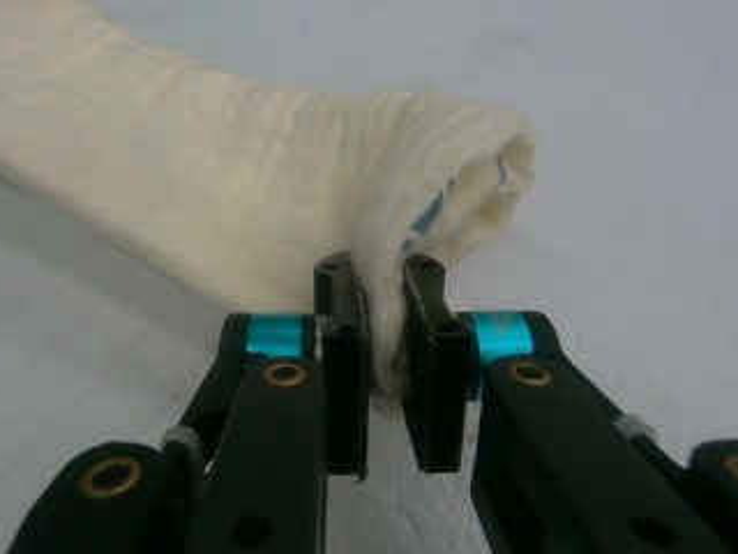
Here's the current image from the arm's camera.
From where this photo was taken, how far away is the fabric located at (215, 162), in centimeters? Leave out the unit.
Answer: 13.4
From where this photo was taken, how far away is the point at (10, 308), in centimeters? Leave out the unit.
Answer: 13.9
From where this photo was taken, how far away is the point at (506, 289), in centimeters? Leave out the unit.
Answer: 14.6
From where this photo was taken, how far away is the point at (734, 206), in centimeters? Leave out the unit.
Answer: 16.3
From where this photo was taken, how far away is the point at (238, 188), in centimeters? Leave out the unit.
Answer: 13.0
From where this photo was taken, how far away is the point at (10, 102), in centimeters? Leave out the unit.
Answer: 14.0
